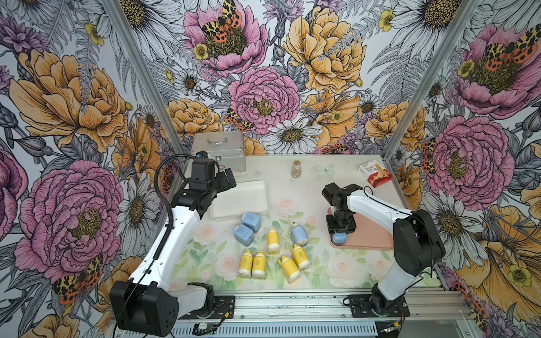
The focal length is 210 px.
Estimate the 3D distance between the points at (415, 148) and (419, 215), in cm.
67.6
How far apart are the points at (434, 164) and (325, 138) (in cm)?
51.3
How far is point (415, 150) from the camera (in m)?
1.033
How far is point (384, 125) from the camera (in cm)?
112.5
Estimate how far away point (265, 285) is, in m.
0.806
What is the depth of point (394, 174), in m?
1.216
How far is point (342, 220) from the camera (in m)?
0.765
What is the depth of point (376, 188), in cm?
109.2
